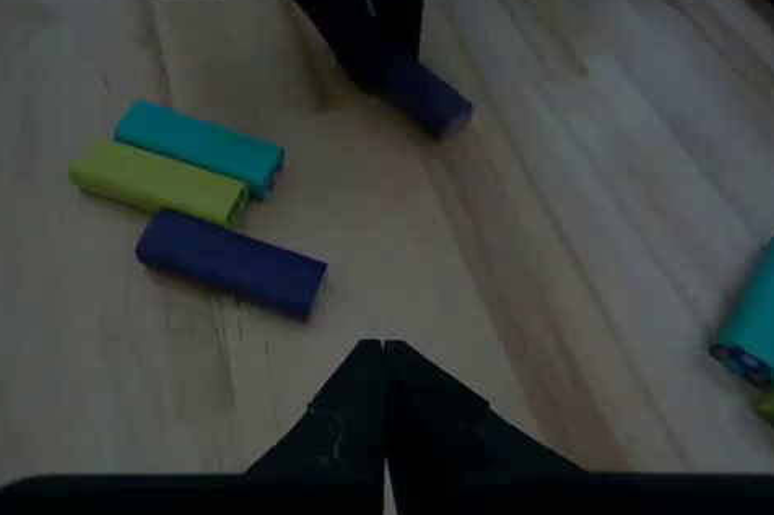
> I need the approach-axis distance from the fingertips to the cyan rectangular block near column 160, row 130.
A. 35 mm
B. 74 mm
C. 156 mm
C
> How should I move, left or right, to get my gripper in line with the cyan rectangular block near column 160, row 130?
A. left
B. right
A
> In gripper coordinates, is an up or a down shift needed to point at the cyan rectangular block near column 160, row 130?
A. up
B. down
A
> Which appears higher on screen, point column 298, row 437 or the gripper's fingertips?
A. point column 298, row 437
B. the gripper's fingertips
B
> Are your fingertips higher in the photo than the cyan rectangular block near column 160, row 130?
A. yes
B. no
B
